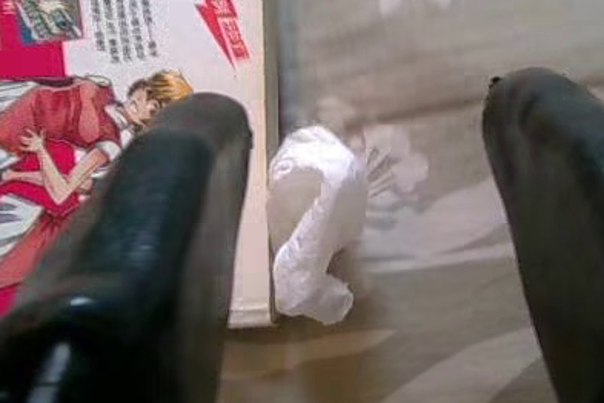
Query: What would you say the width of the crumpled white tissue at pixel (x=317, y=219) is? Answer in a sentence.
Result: I'd estimate 26 millimeters.
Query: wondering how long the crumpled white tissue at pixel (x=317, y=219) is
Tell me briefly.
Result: Estimated 50 millimeters.
